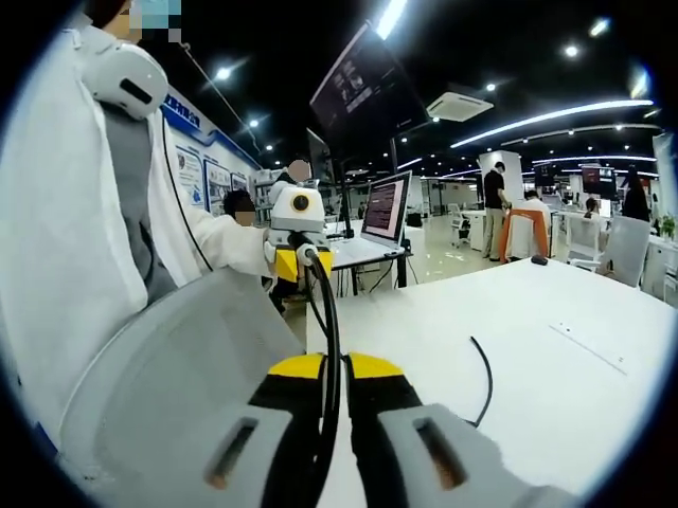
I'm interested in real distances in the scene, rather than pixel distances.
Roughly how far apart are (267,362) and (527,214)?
275.1cm

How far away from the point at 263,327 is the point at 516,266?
1.012 metres

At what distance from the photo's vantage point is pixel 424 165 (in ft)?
16.368

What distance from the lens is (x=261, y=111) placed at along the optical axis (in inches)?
110.23

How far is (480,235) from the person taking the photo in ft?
11.459

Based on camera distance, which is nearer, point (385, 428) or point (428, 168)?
point (385, 428)

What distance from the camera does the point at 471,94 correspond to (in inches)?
79.05

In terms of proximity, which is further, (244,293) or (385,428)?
(244,293)

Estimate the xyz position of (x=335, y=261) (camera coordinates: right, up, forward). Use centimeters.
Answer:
(-1.3, -2.1, 66.7)

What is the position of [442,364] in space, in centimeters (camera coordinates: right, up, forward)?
(19.5, -20.9, 35.4)

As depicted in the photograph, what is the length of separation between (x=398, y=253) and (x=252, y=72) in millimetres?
2659

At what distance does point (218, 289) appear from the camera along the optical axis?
322 millimetres

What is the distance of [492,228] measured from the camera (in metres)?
2.986

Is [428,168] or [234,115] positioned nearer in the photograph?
[234,115]

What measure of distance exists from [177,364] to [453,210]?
16.233ft

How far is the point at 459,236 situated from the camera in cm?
420.4

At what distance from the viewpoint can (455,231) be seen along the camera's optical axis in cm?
430.7

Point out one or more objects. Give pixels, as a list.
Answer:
- cable (331, 350)
